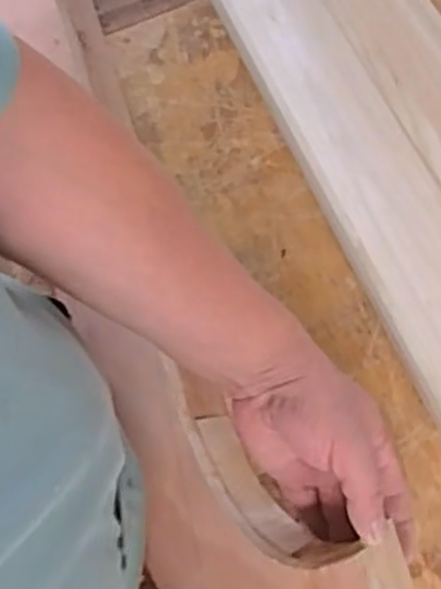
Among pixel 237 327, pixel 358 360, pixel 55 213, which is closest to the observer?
pixel 55 213

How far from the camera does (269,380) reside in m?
0.443

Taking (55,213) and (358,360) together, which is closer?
(55,213)

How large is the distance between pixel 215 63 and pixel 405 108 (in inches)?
7.50

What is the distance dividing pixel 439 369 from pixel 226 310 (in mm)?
163

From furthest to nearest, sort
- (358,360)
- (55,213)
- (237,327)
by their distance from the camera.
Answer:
(358,360)
(237,327)
(55,213)

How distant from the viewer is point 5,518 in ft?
0.895

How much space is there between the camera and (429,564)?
521mm

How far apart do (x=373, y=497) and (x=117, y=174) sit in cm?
24.6

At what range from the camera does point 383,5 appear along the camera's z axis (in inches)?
23.06

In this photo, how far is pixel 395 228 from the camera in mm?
506

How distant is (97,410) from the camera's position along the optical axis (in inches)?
13.87

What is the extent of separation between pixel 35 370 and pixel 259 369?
15.7 cm

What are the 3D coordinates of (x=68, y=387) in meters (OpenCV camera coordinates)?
(-0.063, 0.036, 0.334)

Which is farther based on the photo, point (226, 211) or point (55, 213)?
point (226, 211)

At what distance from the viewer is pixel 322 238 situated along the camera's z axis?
0.582 meters

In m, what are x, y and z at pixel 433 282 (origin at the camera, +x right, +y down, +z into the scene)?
(0.152, -0.008, 0.497)

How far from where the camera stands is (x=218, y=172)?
0.620 m

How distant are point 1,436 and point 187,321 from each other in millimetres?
144

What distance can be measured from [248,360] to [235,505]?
0.125 metres

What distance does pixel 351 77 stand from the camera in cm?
56.7

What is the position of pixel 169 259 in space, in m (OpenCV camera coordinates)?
(-0.025, -0.020, 0.381)
